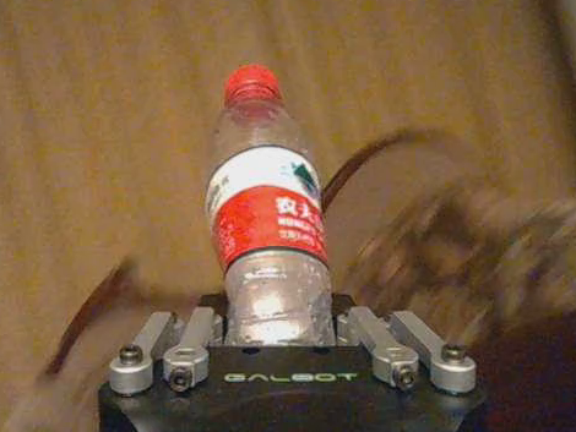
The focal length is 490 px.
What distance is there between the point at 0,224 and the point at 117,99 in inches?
21.35

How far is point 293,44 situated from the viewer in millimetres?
1701

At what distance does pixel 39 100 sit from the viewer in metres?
1.483

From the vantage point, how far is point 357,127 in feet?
5.835

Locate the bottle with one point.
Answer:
(266, 225)

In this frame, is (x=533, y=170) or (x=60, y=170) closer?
(x=60, y=170)

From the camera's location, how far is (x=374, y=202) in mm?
1376

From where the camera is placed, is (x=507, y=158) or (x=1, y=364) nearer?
(x=1, y=364)

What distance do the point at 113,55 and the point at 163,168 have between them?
1.354 ft

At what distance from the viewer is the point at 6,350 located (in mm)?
1446

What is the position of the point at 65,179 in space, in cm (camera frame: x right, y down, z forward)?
(-72.2, -11.9, 150.6)

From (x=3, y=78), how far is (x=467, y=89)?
5.483 feet

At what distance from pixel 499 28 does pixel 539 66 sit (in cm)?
22.9

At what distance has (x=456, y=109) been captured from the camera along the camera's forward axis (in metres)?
1.895

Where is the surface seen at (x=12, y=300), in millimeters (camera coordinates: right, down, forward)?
(-861, 266, 1454)

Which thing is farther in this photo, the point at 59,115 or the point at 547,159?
the point at 547,159

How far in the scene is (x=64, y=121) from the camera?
150.6cm

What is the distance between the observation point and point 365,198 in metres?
1.385
